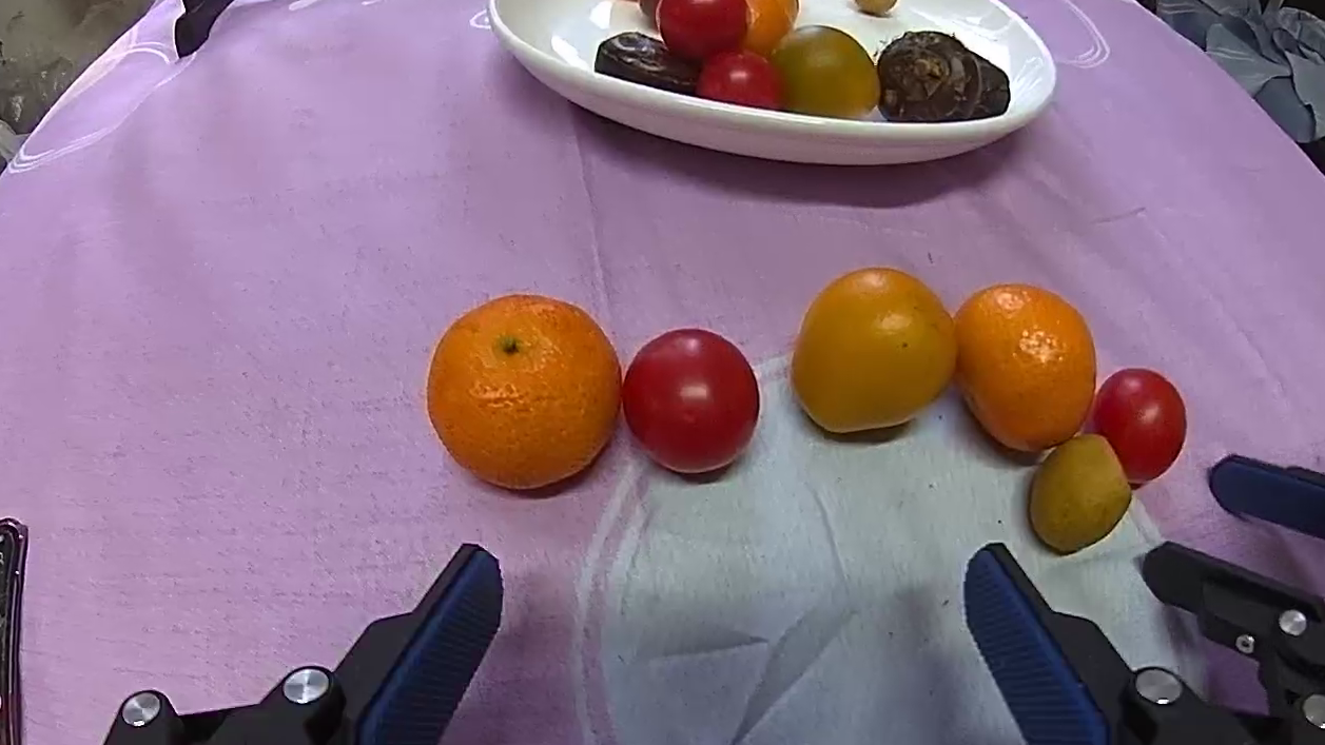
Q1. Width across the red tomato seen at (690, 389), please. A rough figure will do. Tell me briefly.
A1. 30 mm

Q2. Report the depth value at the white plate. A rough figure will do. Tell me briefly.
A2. Looks like 261 mm.

